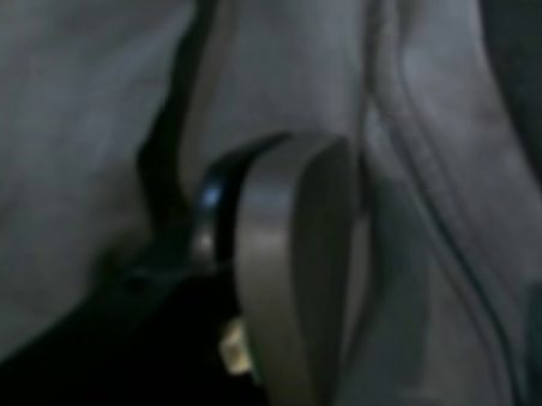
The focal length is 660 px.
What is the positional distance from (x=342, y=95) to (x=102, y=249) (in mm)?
65

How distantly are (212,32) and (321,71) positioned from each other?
1.07 inches

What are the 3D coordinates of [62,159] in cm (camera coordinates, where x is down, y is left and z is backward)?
(-0.9, 4.2, -16.3)

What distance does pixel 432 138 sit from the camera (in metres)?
0.135

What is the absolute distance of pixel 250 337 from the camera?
0.086m

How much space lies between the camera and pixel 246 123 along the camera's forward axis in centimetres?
15.2

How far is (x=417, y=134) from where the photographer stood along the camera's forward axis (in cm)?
13.6

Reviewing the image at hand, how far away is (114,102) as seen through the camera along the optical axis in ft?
0.524

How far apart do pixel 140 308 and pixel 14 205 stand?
100mm

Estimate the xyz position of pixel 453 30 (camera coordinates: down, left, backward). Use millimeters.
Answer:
(-37, -38, -136)

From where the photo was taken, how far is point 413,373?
14.2cm

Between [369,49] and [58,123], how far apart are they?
71mm

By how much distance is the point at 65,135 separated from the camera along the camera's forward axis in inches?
6.44

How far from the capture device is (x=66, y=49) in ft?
0.539

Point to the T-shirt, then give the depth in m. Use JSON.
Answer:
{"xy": [447, 284], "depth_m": 0.137}
